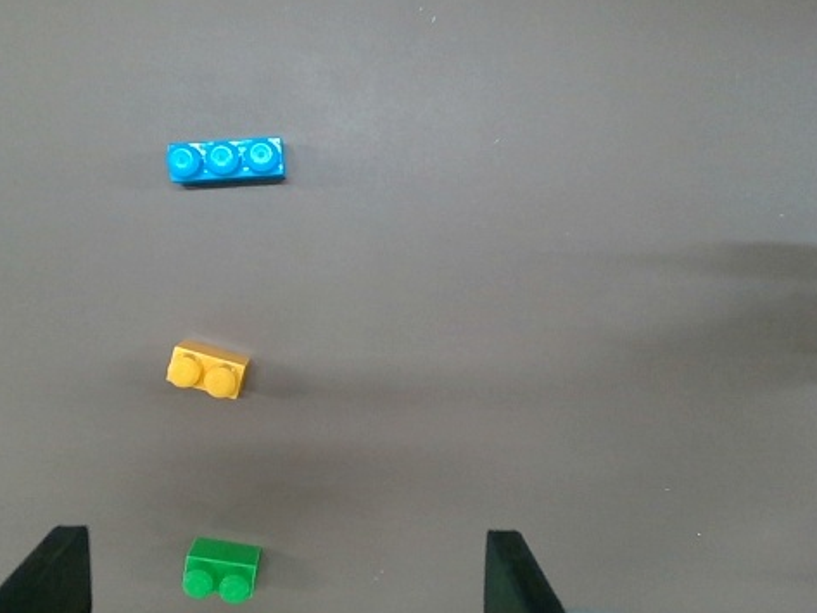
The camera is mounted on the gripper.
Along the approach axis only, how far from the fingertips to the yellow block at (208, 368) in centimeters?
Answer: 40.0 cm
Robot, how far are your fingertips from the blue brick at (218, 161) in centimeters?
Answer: 42.0 cm
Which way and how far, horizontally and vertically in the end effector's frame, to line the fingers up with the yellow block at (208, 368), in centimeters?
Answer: left 9.6 cm, down 3.9 cm
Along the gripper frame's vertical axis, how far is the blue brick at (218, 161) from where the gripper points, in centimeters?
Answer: up 13.3 cm
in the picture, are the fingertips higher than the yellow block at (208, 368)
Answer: no
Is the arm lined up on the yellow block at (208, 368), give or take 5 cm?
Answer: no
